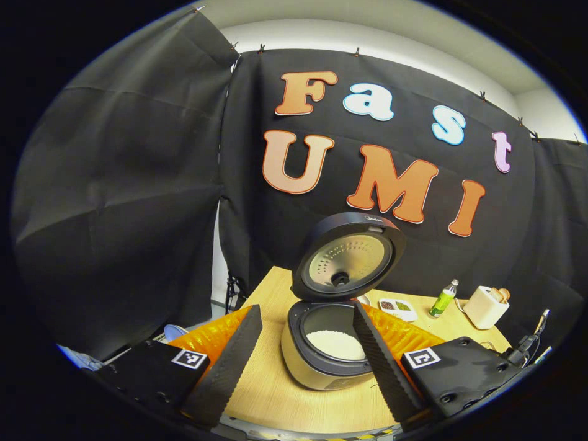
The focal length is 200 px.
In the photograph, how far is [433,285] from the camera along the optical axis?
0.790 metres

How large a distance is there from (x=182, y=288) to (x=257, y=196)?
65.1 cm

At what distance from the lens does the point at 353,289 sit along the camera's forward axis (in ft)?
1.420

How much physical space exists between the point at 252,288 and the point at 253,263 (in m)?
0.194

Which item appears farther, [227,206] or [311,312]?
[227,206]

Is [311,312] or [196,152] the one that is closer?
[311,312]

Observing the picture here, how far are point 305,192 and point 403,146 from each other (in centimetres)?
51.0

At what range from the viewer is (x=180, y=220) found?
0.723 metres

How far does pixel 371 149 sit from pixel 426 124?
337 mm

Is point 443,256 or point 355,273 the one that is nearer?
point 355,273

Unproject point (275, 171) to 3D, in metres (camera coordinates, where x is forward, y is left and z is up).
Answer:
(0.887, 0.088, 0.256)

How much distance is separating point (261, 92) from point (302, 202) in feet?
2.299

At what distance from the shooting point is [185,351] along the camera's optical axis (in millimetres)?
66

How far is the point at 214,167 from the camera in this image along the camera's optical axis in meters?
0.903

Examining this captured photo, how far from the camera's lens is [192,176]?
0.758 meters

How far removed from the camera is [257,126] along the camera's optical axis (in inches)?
34.72

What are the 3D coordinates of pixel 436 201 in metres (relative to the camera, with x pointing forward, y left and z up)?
(0.725, -0.641, 0.102)

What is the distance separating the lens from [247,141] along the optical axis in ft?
2.989

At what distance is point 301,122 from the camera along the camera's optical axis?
0.801m

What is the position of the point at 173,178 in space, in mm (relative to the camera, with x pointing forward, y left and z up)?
(652, 466, 186)

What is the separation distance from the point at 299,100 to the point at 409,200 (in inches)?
28.54

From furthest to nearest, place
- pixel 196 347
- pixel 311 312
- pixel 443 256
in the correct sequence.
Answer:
pixel 443 256
pixel 311 312
pixel 196 347

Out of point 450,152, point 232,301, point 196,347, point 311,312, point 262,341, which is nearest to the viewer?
point 196,347
